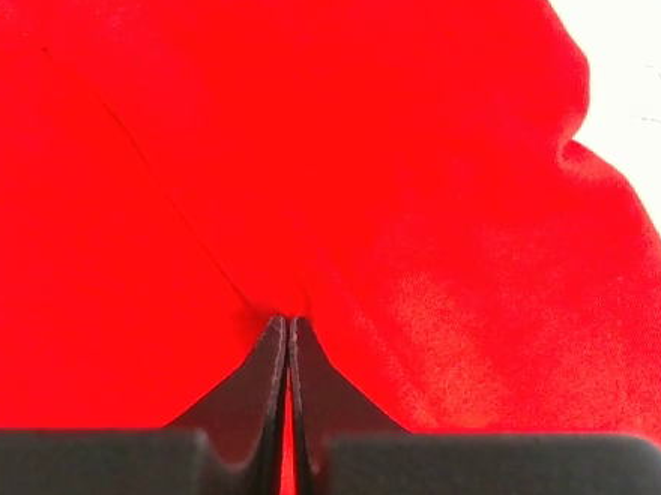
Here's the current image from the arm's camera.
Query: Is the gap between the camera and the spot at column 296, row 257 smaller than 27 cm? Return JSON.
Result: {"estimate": true}
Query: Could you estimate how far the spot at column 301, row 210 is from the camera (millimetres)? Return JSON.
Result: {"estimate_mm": 152}
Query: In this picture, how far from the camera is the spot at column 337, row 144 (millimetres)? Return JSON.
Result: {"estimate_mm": 149}
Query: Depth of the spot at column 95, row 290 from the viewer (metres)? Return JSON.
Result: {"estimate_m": 0.157}
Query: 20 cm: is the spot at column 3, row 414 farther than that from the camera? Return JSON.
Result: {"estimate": false}
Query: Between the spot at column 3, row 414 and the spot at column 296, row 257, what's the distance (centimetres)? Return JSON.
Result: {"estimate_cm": 9.7}
